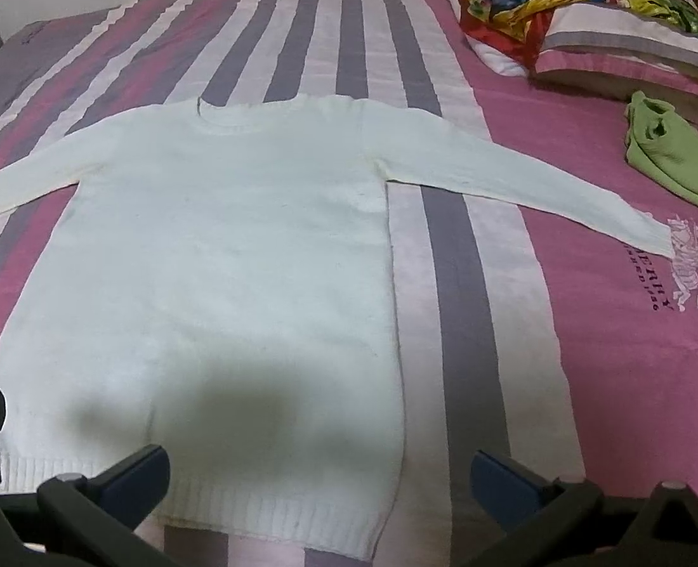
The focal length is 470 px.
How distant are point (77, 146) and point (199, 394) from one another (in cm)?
45.9

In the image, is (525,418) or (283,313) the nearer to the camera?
(525,418)

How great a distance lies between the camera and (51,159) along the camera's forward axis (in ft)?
1.858

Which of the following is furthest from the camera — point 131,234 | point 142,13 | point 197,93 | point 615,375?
point 142,13

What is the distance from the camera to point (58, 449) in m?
0.298

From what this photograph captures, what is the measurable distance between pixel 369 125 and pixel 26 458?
1.765ft

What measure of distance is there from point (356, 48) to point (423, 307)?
0.604m

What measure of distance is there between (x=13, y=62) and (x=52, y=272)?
951 millimetres

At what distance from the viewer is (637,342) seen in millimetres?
397

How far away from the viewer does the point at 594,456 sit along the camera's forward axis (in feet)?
1.056

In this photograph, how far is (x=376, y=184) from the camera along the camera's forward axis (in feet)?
1.700

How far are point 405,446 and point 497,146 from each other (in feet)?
1.418

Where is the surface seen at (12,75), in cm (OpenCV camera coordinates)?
(-79.5, -53.7, 84.6)

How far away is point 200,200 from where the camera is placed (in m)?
0.492

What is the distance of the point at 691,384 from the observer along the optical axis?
0.368 metres

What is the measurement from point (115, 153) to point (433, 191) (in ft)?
1.329

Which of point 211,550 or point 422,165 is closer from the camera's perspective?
point 211,550

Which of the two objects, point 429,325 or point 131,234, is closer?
point 429,325

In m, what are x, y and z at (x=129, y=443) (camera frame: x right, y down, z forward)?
(-0.163, 0.116, 0.309)

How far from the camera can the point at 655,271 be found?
46.5 centimetres

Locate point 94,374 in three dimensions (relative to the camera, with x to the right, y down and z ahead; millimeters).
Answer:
(-211, 71, 346)

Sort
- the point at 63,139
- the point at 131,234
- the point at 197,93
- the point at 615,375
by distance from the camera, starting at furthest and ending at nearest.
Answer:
the point at 197,93 → the point at 63,139 → the point at 131,234 → the point at 615,375

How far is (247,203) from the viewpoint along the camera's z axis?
19.29 inches
